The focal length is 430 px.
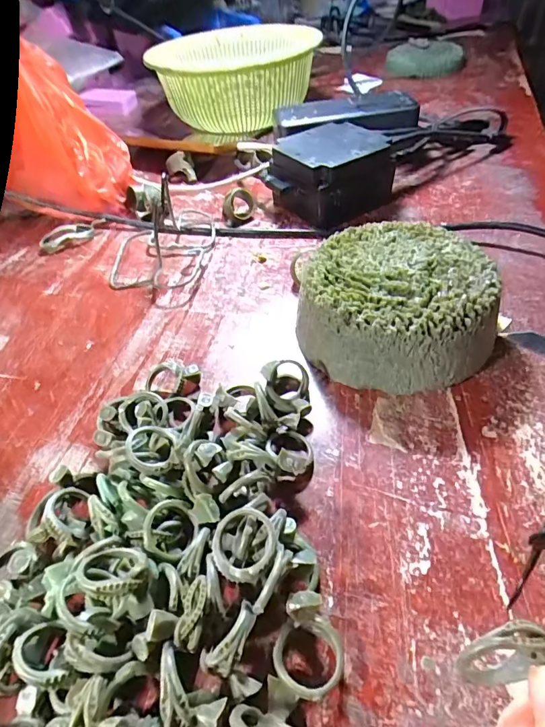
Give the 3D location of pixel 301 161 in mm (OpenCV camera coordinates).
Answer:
(22, -154, 331)

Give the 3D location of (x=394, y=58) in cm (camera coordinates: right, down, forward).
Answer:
(17.6, -43.9, 62.5)

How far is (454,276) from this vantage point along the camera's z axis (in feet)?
0.730

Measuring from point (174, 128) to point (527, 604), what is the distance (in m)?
0.605

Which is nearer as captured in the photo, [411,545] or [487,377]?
[411,545]

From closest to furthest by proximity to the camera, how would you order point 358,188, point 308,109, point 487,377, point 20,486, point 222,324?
point 20,486, point 487,377, point 222,324, point 358,188, point 308,109

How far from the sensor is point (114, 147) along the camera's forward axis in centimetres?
37.5

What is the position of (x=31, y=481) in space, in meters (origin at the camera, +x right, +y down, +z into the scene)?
(-0.116, 0.057, 0.209)

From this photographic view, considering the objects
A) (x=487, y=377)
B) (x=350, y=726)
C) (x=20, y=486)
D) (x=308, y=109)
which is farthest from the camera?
(x=308, y=109)

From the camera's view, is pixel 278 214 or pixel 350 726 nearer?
pixel 350 726

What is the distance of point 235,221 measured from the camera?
14.33 inches

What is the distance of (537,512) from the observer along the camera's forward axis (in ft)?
0.586

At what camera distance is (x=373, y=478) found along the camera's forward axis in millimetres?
196

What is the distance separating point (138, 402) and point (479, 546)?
0.543 feet

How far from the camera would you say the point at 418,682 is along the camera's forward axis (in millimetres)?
143

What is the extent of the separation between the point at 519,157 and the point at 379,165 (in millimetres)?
175

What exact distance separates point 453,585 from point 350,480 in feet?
0.183

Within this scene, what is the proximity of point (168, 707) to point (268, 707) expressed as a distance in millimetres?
32

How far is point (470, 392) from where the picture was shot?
22.4cm

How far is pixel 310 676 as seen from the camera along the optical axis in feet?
0.483

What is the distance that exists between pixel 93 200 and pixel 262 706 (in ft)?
1.217

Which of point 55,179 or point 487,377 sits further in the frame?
point 55,179

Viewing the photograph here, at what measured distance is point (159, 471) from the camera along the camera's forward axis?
0.183 meters
